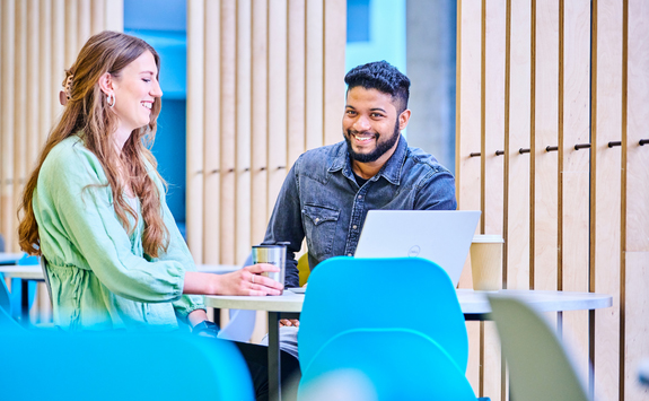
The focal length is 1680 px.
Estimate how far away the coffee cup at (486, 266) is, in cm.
406.8
